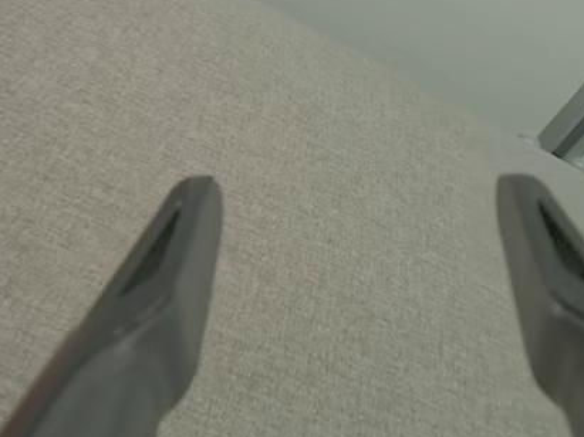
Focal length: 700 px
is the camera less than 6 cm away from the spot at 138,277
no
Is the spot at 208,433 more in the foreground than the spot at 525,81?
yes
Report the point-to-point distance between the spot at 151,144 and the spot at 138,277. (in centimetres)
About 18.7 cm.
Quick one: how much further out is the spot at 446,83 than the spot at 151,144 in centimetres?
44.6 cm behind.
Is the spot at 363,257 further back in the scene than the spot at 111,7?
no
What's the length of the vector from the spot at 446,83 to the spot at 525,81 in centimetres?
Estimated: 8.4 cm.
